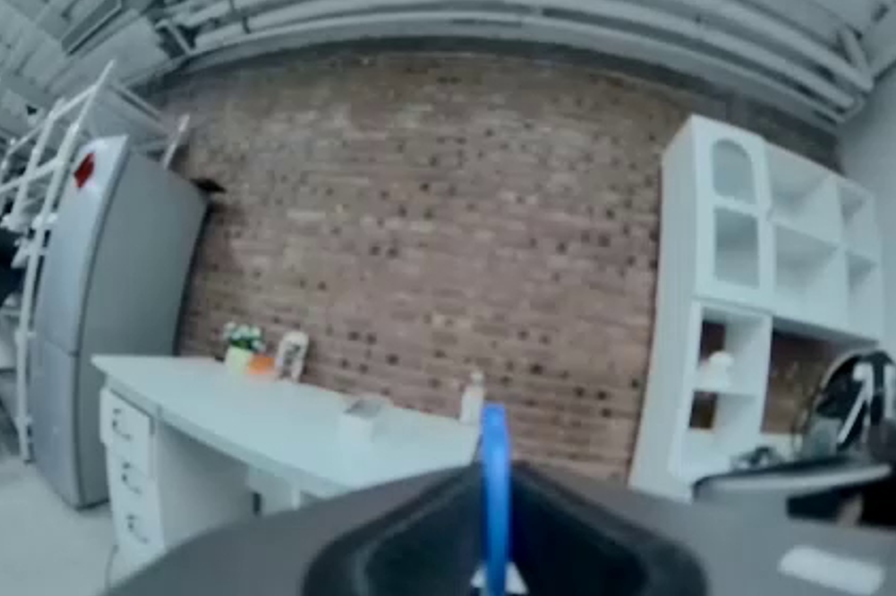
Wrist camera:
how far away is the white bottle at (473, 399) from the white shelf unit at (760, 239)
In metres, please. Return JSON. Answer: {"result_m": 1.095}
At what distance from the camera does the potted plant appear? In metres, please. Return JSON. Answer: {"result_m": 1.119}
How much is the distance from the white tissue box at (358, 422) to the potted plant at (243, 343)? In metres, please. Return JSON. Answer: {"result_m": 0.812}
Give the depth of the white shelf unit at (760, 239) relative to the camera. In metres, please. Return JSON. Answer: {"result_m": 0.855}
